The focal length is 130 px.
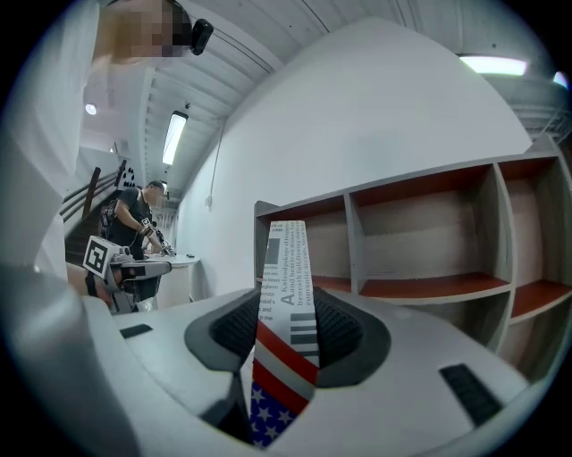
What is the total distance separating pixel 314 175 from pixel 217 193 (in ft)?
3.52

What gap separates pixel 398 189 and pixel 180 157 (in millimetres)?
3735

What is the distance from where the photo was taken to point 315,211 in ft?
1.33

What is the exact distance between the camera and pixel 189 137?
190.4cm

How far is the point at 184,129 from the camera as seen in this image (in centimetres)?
171.8

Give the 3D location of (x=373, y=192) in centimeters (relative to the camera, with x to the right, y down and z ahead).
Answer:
(17.8, -6.8, 24.9)

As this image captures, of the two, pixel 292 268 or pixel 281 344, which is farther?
pixel 292 268

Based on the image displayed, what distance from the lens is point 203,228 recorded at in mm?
1405

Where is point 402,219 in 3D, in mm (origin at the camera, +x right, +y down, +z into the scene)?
(293, -15, 283)

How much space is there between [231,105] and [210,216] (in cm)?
163.0

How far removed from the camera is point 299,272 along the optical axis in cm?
10.7

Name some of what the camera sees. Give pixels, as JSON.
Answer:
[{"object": "person", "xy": [138, 215]}]

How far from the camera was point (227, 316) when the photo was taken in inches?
2.50

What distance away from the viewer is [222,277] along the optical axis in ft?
3.06

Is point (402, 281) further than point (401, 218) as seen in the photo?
No

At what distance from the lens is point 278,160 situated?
656mm

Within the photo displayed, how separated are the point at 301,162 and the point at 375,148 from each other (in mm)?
298

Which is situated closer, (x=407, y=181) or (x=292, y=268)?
(x=292, y=268)
